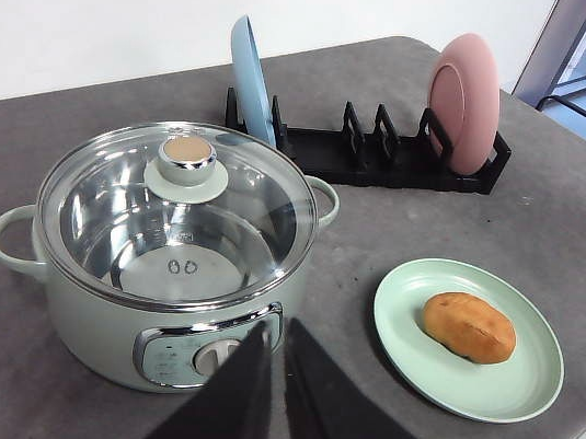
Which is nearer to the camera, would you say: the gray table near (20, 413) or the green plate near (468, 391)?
gray table
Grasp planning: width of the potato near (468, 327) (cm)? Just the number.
6
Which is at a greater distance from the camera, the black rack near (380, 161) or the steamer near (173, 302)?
black rack
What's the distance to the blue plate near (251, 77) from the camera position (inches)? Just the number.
23
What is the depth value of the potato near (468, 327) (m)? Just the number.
0.50
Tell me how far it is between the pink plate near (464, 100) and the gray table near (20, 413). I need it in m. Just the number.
0.61
